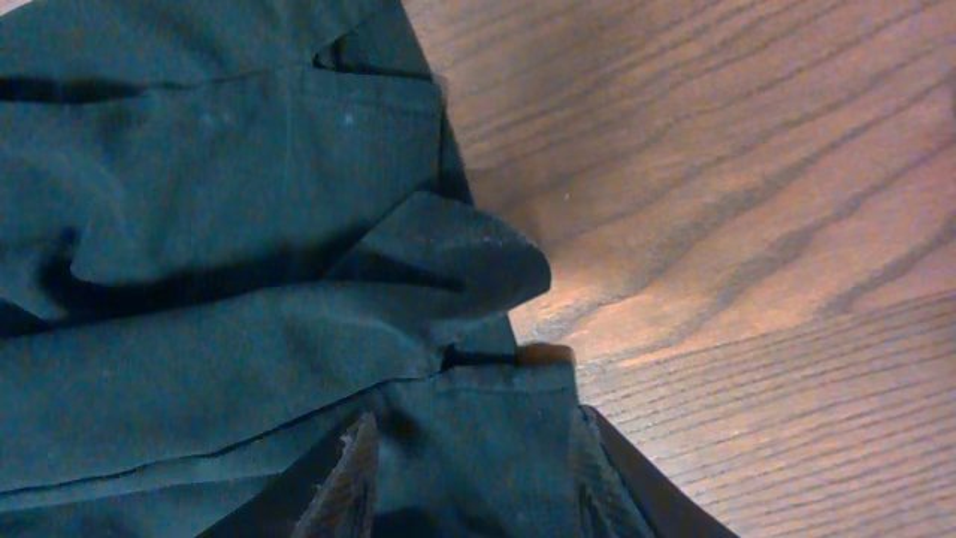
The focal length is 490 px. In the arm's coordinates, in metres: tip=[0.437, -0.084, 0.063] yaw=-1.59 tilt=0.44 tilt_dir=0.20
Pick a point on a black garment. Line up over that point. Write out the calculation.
Black garment: pixel (263, 283)
Going straight down, the gripper lands at: (494, 370)
Offset right in the picture: about -0.084 m
Offset up in the picture: about 0.028 m
Picture right, in the arm's axes = (cos(yaw), sin(yaw)) = (cos(-1.59), sin(-1.59)) = (-0.019, -1.000)
Picture up, in the arm's axes = (-sin(yaw), cos(yaw)) = (1.000, -0.019)
Move = offset right * picture right + offset up * picture up = -0.084 * (-0.019, -1.000) + 0.028 * (1.000, -0.019) = (0.030, 0.083) m
Goal = tip + move = (0.437, -0.084) + (0.030, 0.083) = (0.467, -0.001) m
Length of the move = sqrt(0.030^2 + 0.083^2) = 0.088 m
Lined up to begin with (within 0.02 m)? 0.088 >= 0.02, so no
